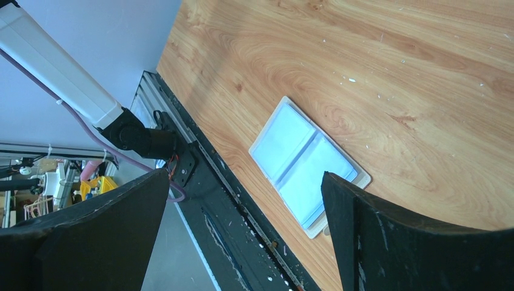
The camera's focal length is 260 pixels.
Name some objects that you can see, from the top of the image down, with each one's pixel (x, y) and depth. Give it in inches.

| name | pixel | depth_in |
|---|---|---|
| light blue sticky notepad | [294, 154] | 13.0 |
| yellow plastic bin | [106, 183] | 30.9 |

